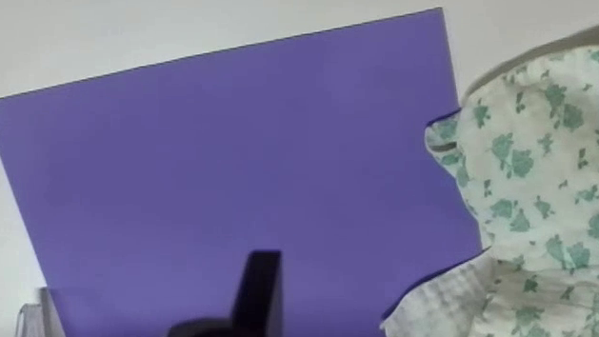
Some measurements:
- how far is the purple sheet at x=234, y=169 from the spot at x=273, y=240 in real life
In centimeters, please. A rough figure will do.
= 5
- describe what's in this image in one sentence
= A flat purple sheet lies on a white surface with a crumpled white cloth with a green floral print overlapping its right side, and a blurry dark object, likely part of the gripper, at the bottom edge.
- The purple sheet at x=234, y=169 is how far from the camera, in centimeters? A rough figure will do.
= 40
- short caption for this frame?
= Floral cloth on a purple sheet
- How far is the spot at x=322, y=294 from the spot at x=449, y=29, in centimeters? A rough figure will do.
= 17
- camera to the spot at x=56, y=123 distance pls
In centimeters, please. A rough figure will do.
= 40
